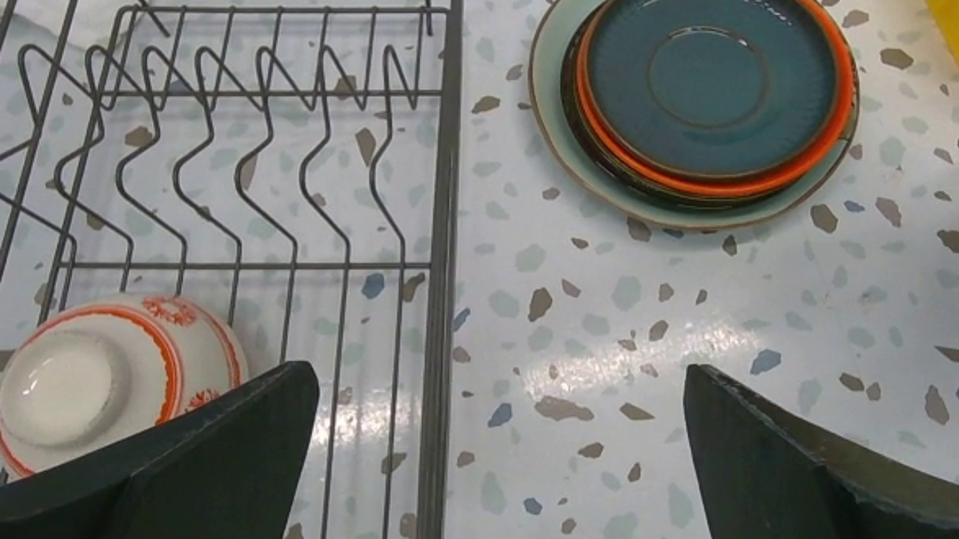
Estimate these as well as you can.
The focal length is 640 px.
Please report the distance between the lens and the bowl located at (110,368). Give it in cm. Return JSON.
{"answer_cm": 26.7}
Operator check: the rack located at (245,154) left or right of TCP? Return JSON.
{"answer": "left"}
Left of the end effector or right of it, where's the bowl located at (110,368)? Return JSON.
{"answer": "left"}
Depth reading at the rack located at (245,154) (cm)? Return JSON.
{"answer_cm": 39.1}
